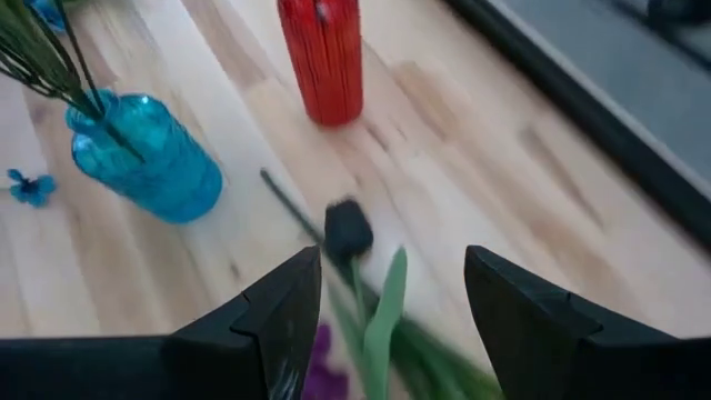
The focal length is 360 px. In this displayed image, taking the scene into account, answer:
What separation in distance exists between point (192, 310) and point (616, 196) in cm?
33.7

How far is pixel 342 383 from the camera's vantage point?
24.0 cm

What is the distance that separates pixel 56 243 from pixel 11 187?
6.3 centimetres

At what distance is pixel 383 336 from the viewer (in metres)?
0.235

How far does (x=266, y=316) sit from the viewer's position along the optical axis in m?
0.064

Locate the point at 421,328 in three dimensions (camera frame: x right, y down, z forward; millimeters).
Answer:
(43, 88, 250)

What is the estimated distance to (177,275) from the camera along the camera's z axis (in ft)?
0.892

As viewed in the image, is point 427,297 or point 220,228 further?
point 220,228

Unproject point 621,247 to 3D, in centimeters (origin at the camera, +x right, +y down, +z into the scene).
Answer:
(19.6, 3.4, 26.6)

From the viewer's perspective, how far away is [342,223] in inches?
10.03

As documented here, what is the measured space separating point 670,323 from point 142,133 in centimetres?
36.7

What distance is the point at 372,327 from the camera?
24.2 centimetres

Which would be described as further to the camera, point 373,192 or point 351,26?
point 373,192

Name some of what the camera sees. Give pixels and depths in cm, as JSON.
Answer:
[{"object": "dark-budded flower", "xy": [347, 229], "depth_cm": 25.2}, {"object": "blue vase", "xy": [146, 167], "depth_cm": 21.7}, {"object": "red vase", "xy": [322, 56], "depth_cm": 24.5}]

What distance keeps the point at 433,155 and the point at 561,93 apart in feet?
0.406

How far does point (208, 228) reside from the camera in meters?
0.285

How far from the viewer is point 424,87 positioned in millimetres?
328

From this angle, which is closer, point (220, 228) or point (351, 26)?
point (351, 26)
